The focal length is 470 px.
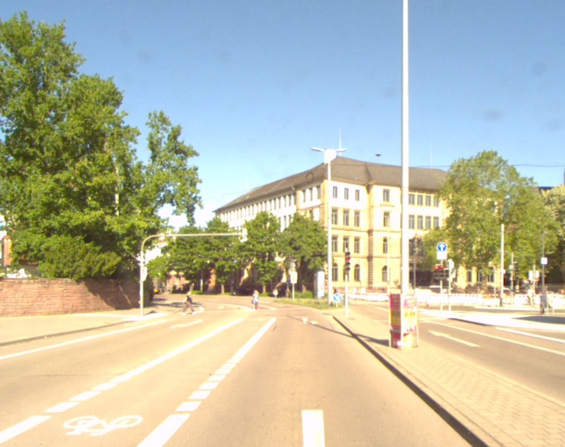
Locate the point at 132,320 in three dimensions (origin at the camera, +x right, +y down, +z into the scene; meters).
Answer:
(-8.61, 5.65, 27.22)

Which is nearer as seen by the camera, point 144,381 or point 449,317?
point 144,381

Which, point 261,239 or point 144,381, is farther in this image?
point 261,239

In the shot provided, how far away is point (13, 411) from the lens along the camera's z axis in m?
6.74

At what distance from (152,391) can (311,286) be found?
71.1 metres

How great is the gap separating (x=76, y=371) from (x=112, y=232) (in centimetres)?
2477

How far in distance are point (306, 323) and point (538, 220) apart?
182 feet

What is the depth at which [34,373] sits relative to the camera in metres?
10.1

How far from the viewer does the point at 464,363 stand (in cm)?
971

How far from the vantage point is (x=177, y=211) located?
122 ft

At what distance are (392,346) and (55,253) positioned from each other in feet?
90.5

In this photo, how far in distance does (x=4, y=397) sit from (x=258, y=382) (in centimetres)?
429

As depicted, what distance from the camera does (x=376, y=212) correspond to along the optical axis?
80.3 m

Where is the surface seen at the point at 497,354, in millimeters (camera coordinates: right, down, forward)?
(5474, 3291, 11392)

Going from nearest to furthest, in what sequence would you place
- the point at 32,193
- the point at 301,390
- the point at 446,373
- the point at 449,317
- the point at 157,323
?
1. the point at 301,390
2. the point at 446,373
3. the point at 157,323
4. the point at 449,317
5. the point at 32,193

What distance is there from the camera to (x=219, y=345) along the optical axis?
1437 cm

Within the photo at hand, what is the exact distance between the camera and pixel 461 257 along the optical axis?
214 ft

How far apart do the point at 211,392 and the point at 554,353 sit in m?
9.27

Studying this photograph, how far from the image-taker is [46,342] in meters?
16.3

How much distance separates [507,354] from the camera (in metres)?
11.3

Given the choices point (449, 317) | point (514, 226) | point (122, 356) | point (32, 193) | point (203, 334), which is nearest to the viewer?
point (122, 356)

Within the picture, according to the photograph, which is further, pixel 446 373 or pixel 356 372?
pixel 356 372

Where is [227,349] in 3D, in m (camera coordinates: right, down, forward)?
(-1.54, 3.64, 13.30)
